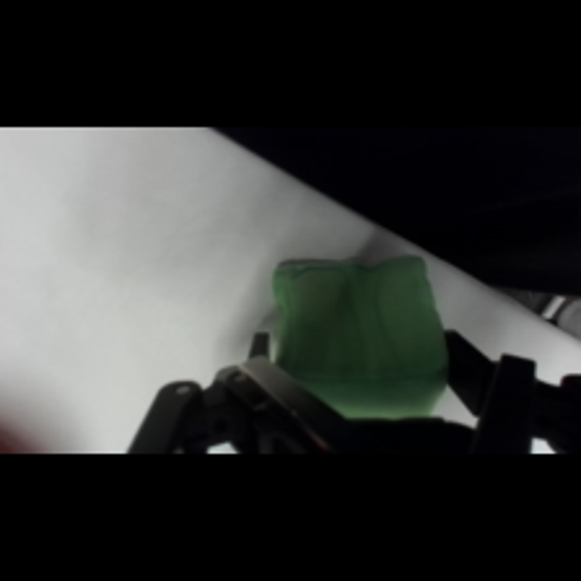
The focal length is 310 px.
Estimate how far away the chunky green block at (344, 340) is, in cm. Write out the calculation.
Physical size ≈ 6.9 cm
Opposite edges: (279, 344), (442, 336)
Apparent size = √((442 − 279)² + (344 − 336)²) = 163 px
Distance = focal length × physical size ÷ apparent size = 310 × 6.9 ÷ 163 = 13.1 cm
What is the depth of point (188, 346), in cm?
17.8
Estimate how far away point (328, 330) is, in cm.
13.4
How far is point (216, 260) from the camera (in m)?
0.170
